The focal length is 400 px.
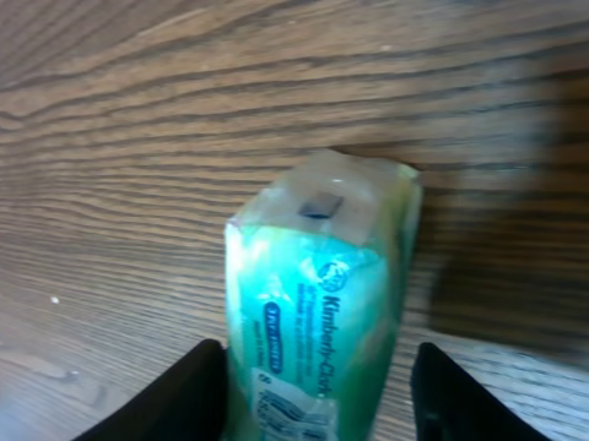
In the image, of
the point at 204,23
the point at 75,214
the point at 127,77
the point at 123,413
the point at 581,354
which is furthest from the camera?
the point at 75,214

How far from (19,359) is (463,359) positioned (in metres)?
0.32

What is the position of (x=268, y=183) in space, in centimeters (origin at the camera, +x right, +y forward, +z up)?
(-0.8, 11.9, 1.1)

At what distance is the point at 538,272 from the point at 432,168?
1.28 inches

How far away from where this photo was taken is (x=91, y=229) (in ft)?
0.61

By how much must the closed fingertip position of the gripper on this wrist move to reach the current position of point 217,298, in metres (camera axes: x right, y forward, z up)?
(-0.033, 0.054, 0.005)

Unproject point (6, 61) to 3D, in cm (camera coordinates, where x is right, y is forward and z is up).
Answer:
(-12.6, 18.1, 7.0)

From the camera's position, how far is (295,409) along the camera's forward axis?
7.2 cm

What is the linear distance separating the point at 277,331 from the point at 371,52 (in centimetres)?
6.5

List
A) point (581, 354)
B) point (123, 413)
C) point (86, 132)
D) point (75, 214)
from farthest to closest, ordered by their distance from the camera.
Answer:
point (75, 214) → point (86, 132) → point (581, 354) → point (123, 413)

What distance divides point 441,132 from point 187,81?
7.9 cm

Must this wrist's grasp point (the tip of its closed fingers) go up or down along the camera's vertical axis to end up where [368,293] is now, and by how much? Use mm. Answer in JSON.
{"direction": "up", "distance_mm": 22}

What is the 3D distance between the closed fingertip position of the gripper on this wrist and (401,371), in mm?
33

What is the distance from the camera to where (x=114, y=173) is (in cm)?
16.2

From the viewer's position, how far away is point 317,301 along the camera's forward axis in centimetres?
6.6

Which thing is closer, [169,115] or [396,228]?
[396,228]

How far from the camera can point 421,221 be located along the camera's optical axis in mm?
95

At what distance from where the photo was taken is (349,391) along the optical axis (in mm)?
71

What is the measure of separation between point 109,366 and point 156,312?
71mm

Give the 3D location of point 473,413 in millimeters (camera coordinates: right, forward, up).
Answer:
(28, 60, -30)

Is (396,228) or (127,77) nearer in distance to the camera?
(396,228)

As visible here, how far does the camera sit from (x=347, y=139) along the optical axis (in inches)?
3.94

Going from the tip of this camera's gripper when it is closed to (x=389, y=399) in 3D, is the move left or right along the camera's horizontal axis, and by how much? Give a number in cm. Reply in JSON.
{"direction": "right", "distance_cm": 2.4}

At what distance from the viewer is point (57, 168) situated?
0.19 metres

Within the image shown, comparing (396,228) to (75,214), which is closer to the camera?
(396,228)

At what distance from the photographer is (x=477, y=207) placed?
0.09 m

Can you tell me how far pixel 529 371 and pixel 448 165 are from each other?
53 mm
